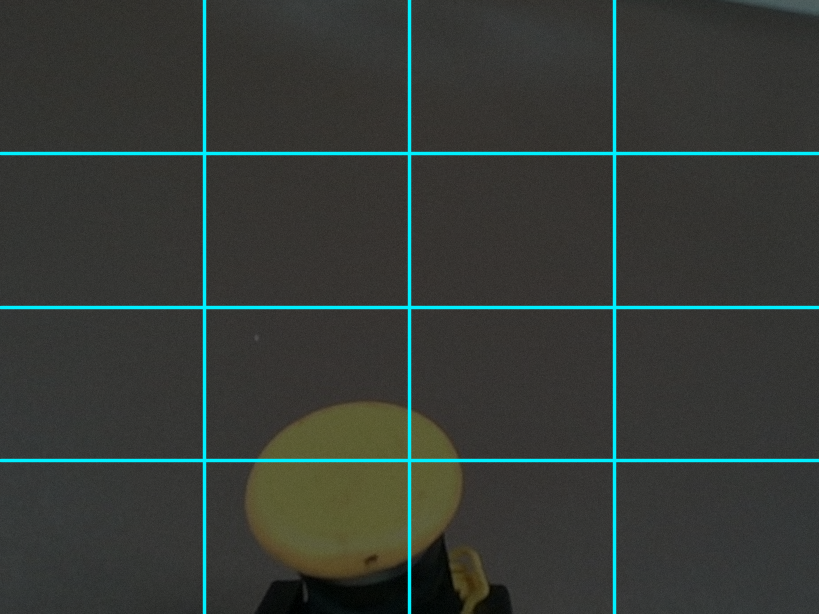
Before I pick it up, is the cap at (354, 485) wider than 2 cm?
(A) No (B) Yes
(B) Yes
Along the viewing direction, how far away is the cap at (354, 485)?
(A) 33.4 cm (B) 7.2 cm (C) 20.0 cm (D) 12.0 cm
(D) 12.0 cm
